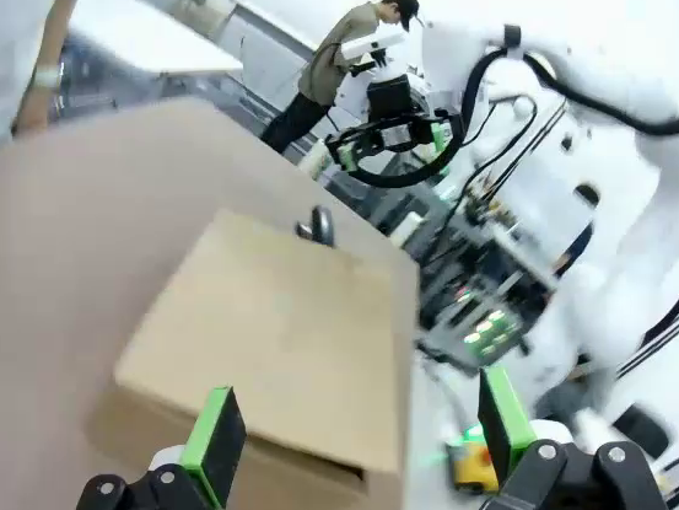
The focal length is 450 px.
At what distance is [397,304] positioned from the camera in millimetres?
738

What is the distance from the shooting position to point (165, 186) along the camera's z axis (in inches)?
21.44

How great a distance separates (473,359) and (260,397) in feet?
7.998

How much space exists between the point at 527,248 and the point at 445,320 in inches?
25.36

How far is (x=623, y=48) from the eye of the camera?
3131mm

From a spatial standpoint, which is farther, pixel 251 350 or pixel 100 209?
pixel 100 209

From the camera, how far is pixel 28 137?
0.428 meters

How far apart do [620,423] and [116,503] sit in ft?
5.963

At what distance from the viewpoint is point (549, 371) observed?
0.740 metres

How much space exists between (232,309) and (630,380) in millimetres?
3114

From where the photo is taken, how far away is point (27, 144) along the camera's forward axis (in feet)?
1.372

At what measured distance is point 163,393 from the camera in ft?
0.757

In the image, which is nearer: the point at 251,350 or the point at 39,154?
the point at 251,350

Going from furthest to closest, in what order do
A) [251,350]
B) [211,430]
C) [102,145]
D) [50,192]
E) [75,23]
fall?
[75,23] → [102,145] → [50,192] → [251,350] → [211,430]

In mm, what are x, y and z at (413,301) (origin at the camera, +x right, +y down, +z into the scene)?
(131, 83, 782)

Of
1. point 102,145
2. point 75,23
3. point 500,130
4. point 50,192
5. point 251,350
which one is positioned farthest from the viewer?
point 500,130

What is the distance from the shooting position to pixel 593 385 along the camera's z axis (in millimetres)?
2119

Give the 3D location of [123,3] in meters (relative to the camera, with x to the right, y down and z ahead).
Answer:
(-0.654, -0.757, 1.085)

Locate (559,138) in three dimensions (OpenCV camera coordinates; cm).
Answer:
(144.3, -77.5, 263.2)

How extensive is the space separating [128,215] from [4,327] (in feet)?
0.709

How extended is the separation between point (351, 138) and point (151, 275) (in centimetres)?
28.2

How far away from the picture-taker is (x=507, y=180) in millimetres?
2603
